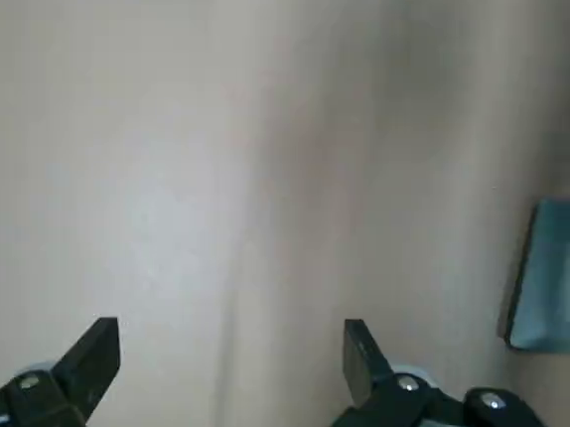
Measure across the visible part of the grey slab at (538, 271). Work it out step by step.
Actual span ≈ 21.1 cm
Endpoints: (538, 204), (538, 351)
Span in pixels = 351 − 204 = 147 px
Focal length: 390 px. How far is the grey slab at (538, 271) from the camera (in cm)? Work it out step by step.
Distance = focal length × actual span ÷ span in pixels = 390 × 21.1 ÷ 147 = 56.0 cm
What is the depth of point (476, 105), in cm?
49.9
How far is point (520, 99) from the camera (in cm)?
49.9
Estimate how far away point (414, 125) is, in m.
0.50
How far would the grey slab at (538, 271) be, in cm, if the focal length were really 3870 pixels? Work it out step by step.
Distance = focal length × actual span ÷ span in pixels = 3870 × 21.1 ÷ 147 = 555.5 cm
